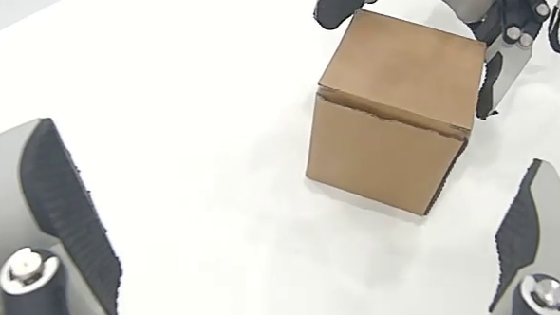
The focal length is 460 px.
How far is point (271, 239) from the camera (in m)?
0.279
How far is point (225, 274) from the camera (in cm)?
26.5
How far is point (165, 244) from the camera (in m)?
0.276
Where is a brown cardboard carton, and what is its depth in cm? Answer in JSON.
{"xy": [397, 92], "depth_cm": 23.9}
